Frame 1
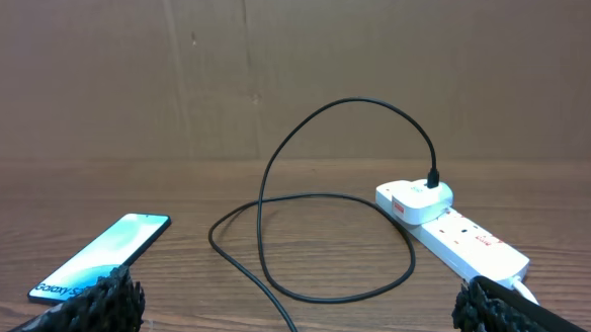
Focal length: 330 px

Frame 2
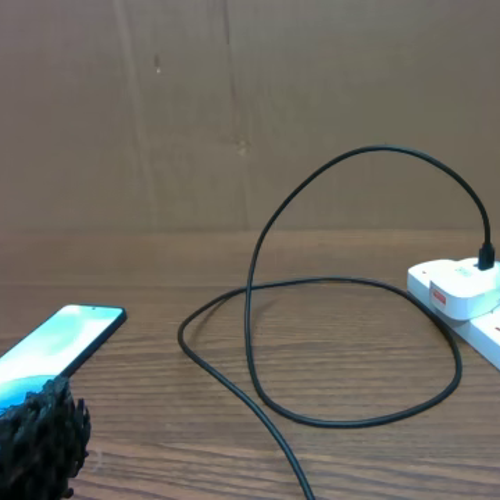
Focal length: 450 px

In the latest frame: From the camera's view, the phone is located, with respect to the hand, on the left.
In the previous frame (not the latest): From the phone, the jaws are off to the right as seen in the photo.
